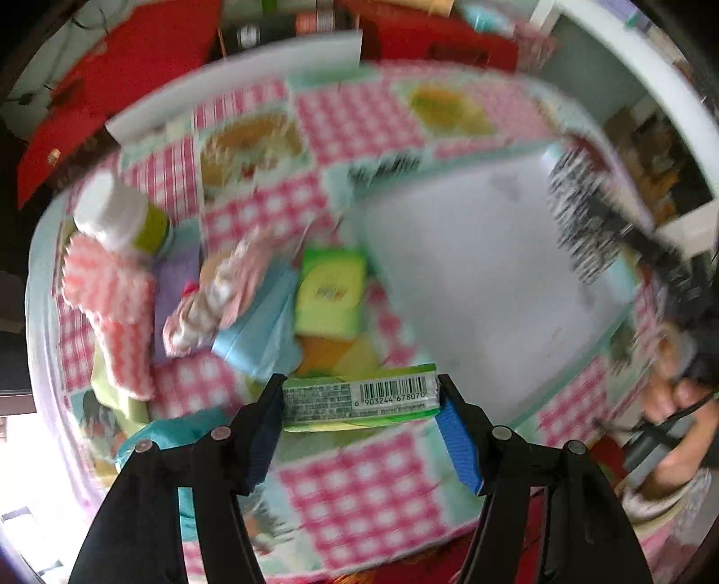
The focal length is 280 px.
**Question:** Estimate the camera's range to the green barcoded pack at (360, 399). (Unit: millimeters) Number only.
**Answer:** 102

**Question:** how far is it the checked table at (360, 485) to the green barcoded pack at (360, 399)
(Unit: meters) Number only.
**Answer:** 0.138

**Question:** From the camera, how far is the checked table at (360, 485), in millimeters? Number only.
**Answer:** 189

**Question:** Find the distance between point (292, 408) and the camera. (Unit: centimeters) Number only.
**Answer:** 10.1

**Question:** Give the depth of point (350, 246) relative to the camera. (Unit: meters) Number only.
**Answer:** 0.223

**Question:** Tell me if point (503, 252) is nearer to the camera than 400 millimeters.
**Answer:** yes

